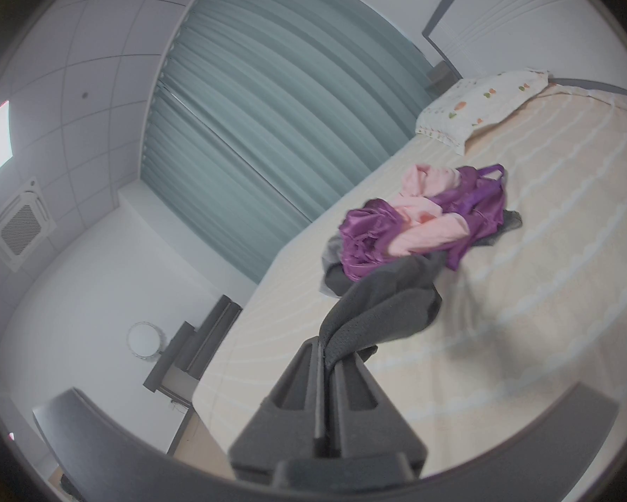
**Which is nearer to us in this shot, the surface at (223, 165) or the surface at (373, 219)?
Options: the surface at (373, 219) | the surface at (223, 165)**
the surface at (373, 219)

**Estimate how far from the lens the surface at (243, 263) is.
Options: 5.15 m | 2.72 m**
2.72 m

**What's the z-distance of the surface at (417, 111) from the camera?
Options: 1.01 m | 1.74 m**
1.01 m

**depth from camera for the surface at (167, 195)
Options: 7.66 m | 2.29 m | 4.19 m | 1.25 m**
2.29 m

**distance from camera to the surface at (306, 256)?
Options: 1.32 m | 0.46 m | 0.93 m | 0.65 m**
0.93 m

**Kindly provide the distance between the surface at (417, 111) and the surface at (373, 219).
Options: 1.36 m | 2.60 m | 0.71 m**
1.36 m

